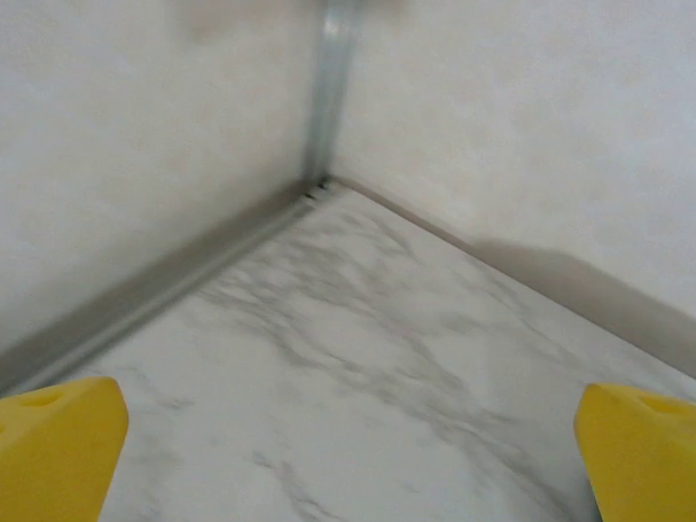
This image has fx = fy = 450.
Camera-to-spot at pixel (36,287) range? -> about 0.348 metres
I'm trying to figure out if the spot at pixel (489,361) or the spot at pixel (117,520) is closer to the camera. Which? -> the spot at pixel (117,520)
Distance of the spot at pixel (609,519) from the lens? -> about 0.084 metres
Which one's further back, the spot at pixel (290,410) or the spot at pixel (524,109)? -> the spot at pixel (524,109)
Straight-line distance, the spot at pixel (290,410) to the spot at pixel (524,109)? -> about 0.345 metres
